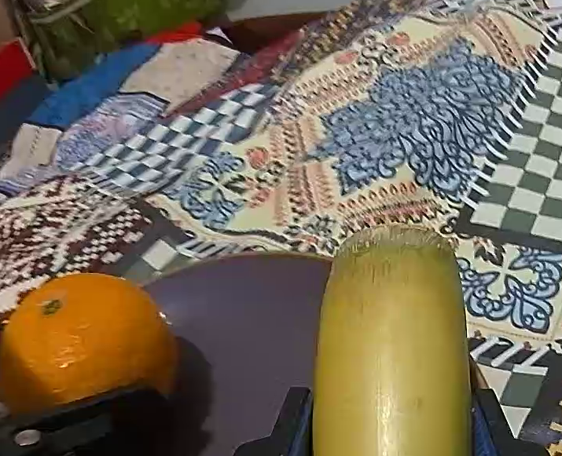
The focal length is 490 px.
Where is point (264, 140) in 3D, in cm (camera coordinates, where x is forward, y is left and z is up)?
(30.2, 1.1, 5.5)

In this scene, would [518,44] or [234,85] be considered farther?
[234,85]

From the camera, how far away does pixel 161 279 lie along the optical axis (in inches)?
8.28

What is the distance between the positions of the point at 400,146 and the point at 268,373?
134 millimetres

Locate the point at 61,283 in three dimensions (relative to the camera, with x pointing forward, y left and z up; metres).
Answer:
(0.159, 0.078, -0.017)

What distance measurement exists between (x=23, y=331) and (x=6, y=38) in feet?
5.768

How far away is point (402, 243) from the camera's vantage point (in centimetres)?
12.0

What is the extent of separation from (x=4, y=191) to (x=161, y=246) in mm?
573

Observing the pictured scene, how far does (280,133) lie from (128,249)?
0.388ft

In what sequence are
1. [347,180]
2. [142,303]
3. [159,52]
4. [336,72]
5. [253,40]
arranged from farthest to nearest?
1. [159,52]
2. [253,40]
3. [336,72]
4. [347,180]
5. [142,303]

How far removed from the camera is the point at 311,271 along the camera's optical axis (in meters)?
0.185

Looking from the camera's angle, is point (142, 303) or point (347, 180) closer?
point (142, 303)

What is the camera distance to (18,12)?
149.3cm

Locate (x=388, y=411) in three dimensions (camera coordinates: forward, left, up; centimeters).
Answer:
(9.2, -2.1, -3.7)

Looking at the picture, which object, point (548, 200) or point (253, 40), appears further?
point (253, 40)

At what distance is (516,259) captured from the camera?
18.3 cm

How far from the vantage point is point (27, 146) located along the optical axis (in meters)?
0.846

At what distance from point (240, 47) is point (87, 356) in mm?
820

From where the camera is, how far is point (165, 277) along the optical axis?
210mm

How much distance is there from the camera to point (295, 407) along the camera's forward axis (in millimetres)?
106

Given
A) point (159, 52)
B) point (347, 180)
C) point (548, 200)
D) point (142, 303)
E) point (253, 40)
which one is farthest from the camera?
point (159, 52)

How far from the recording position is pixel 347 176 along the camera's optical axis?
23.5 centimetres

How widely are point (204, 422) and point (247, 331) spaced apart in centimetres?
3.8
